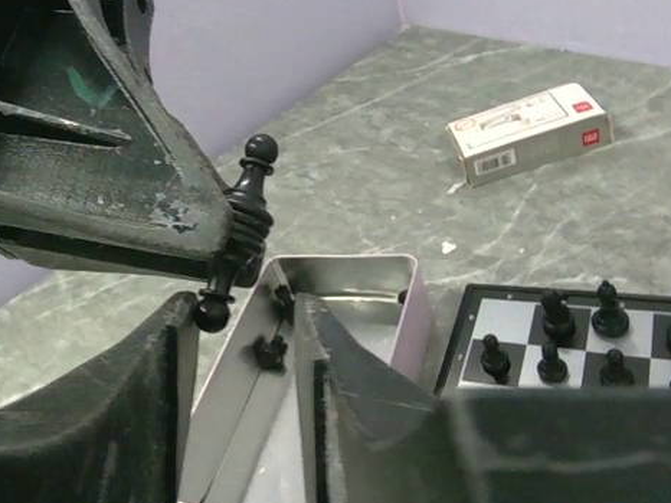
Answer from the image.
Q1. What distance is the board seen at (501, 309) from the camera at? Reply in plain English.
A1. The board seen at (501, 309) sits 39.4 centimetres from the camera.

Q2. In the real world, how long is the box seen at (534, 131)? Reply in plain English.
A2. The physical length of the box seen at (534, 131) comes to roughly 11.2 centimetres.

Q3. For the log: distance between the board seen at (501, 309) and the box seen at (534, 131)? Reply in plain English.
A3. The segment joining the board seen at (501, 309) and the box seen at (534, 131) has a length of 16.9 centimetres.

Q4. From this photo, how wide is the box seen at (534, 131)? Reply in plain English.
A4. In reality, the box seen at (534, 131) is 5.7 centimetres wide.

